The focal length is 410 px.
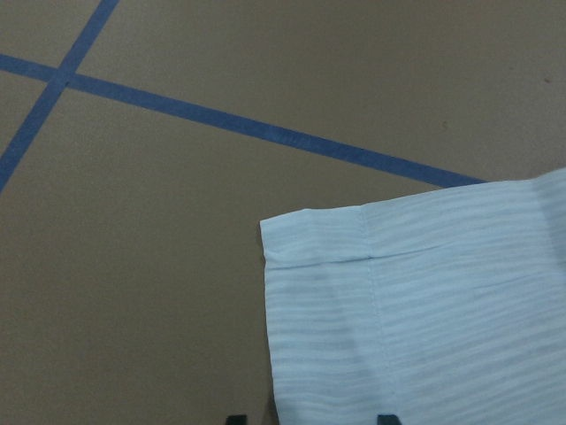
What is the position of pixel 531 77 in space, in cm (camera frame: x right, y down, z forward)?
(14.1, -7.8, 23.4)

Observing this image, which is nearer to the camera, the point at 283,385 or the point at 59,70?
the point at 283,385

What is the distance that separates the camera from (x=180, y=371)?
0.168 meters

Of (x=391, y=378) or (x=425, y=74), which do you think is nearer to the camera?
(x=391, y=378)

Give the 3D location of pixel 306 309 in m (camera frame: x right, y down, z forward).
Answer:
(0.010, 0.041, 0.178)

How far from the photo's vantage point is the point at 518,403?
165 millimetres

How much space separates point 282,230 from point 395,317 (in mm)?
63

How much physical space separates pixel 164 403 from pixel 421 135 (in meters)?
0.175

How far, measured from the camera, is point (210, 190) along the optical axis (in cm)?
20.0

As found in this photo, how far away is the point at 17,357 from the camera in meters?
0.168

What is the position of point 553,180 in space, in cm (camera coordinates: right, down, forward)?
(13.3, -1.7, 20.2)

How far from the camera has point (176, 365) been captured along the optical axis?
169mm

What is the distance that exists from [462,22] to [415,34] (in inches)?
1.26

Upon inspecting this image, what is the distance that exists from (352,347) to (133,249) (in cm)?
10.6

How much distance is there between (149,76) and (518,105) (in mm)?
203

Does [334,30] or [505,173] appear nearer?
[505,173]

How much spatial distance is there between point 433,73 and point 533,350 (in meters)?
0.150

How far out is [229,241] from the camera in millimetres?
190

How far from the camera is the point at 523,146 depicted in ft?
0.708

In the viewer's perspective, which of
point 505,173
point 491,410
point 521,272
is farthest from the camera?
point 505,173

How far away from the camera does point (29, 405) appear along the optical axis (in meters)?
0.162

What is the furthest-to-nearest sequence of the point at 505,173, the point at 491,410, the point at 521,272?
the point at 505,173, the point at 521,272, the point at 491,410

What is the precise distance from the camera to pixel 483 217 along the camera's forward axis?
198mm
